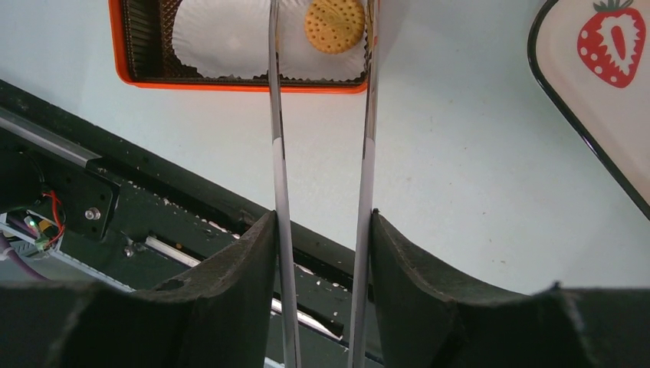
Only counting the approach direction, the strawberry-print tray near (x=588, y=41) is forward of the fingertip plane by 16.3 centimeters.
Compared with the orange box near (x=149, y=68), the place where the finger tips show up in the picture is lower.
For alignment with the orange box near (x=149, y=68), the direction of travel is left.
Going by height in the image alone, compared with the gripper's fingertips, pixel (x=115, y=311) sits lower.
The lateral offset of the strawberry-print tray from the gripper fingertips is 20.3 centimeters right.
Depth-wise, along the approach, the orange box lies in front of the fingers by 17.3 centimeters.
